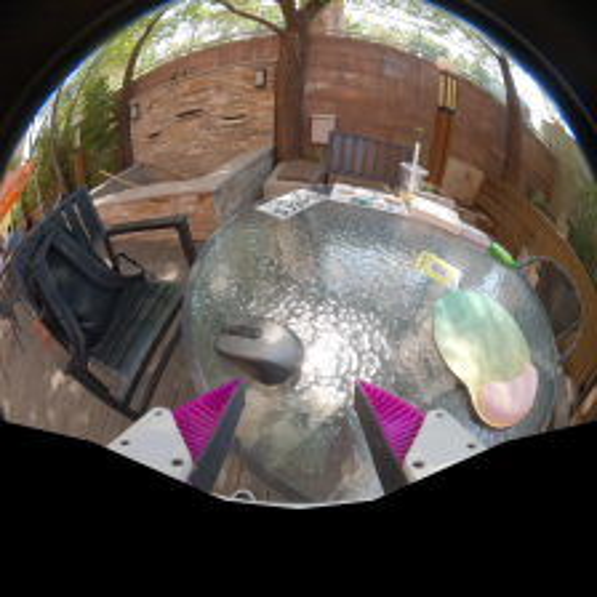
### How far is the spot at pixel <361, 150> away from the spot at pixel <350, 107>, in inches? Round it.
89 in

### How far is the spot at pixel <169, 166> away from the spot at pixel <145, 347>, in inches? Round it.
148 in

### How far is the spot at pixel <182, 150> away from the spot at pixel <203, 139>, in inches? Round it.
17 in

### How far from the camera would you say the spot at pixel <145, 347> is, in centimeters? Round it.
55 cm

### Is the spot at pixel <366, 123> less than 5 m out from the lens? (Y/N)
Y

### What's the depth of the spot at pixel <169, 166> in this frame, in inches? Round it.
116 in

